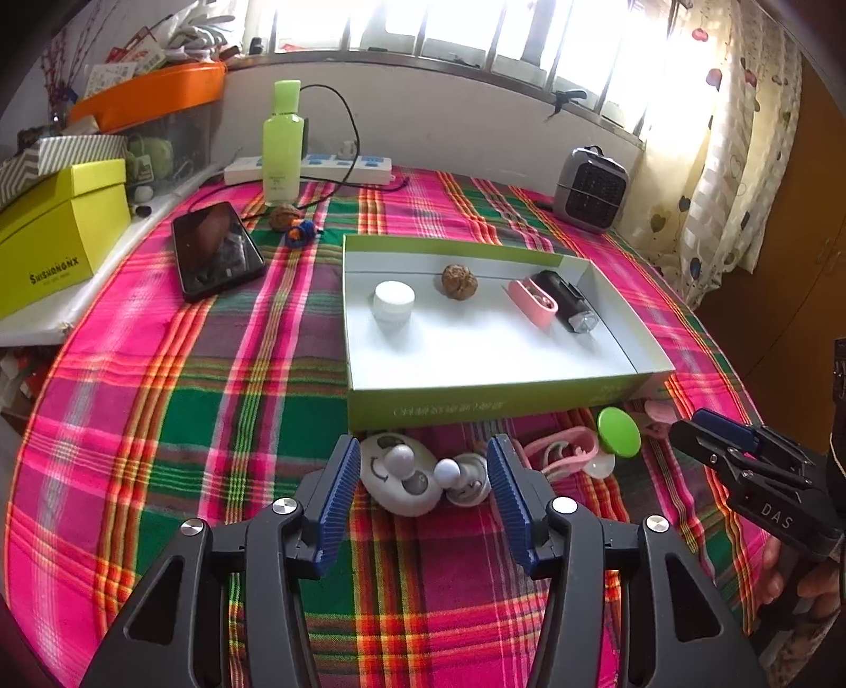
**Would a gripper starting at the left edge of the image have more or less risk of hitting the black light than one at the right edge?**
Less

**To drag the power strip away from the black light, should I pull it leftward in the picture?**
Yes

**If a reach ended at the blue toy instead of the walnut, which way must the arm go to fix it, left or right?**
Right

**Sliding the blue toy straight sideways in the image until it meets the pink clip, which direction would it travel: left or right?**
Right

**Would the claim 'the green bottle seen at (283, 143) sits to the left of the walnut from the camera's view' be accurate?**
Yes

